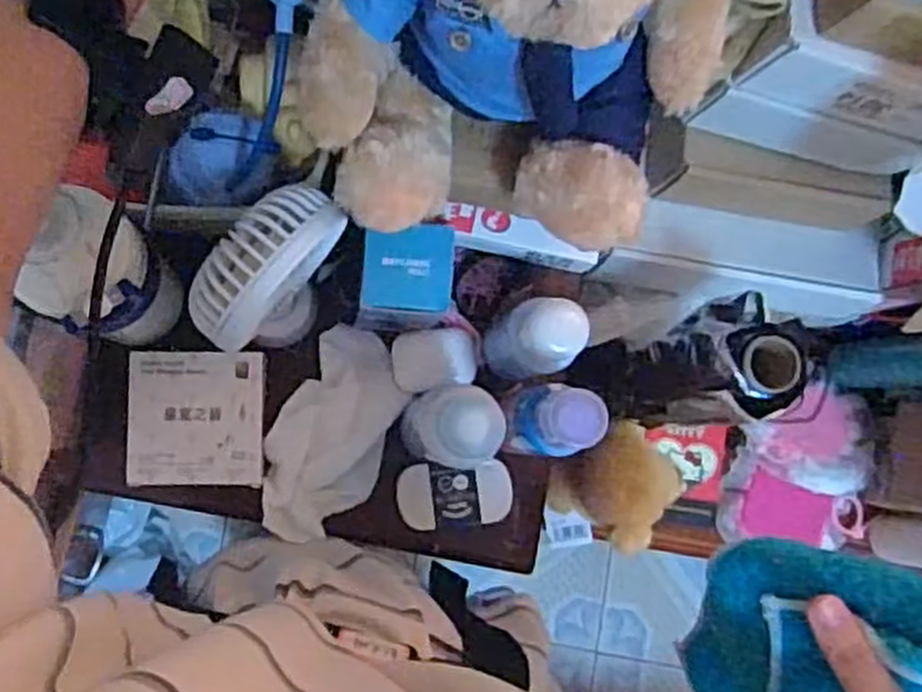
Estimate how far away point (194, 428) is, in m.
0.579
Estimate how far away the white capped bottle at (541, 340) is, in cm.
57.4
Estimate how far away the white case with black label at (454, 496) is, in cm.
60.8
